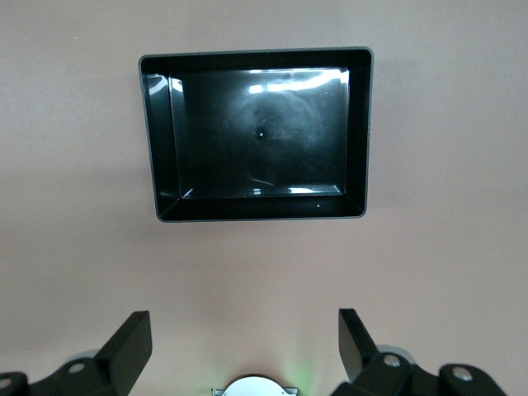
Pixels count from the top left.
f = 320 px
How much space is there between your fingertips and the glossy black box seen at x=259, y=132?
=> 431 mm.
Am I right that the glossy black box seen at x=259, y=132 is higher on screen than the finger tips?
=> Yes.
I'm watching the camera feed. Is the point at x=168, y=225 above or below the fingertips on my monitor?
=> Above.
